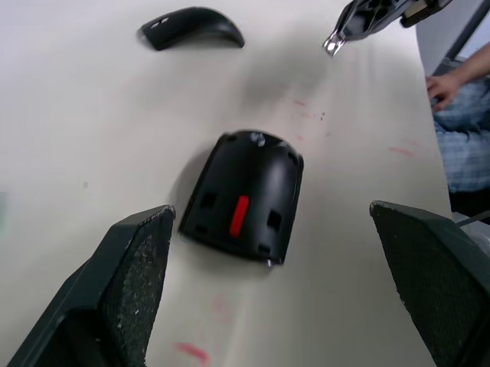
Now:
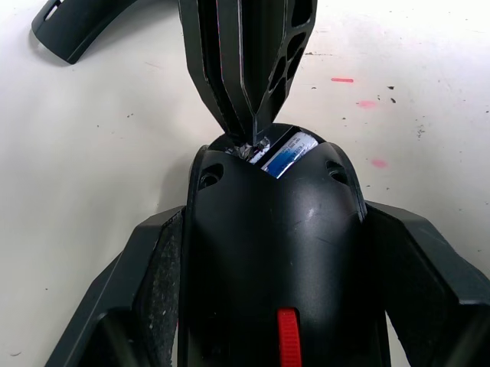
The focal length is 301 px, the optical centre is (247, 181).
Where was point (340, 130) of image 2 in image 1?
[286, 126]
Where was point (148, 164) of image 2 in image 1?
[180, 107]
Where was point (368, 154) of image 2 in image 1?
[296, 140]
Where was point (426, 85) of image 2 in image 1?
[344, 124]
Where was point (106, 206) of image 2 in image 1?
[152, 116]
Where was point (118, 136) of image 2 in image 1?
[168, 92]
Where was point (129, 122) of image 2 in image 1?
[176, 88]
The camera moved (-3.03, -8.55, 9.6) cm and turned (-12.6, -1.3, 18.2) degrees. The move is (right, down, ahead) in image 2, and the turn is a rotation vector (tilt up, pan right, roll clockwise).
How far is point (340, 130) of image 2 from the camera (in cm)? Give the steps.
Match in image 1: (286, 126)
Lens distortion: small
Corrected for the turn = (286, 126) rotated by (12.6, 1.3, -18.2) degrees = (264, 43)
Shift in y = 43 - 130 = -87 px
Pixels from centre = 43 - 181 = -138 px
Depth = (focal length * move down - pixels from centre * move ahead) / shift = (301 * (-8.55) - (-138) * 9.6) / (-87) = (-2573.55 - (-1324.8)) / (-87) = -1248.75 / (-87) = 14.4 cm
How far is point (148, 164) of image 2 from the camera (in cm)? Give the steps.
Match in image 1: (180, 107)
Lens distortion: small
Corrected for the turn = (180, 107) rotated by (12.6, 1.3, -18.2) degrees = (150, 60)
Shift in y = 60 - 164 = -104 px
Pixels from centre = 60 - 181 = -121 px
Depth = (focal length * move down - pixels from centre * move ahead) / shift = (301 * (-8.55) - (-121) * 9.6) / (-104) = (-2573.55 - (-1161.6)) / (-104) = -1411.95 / (-104) = 13.6 cm
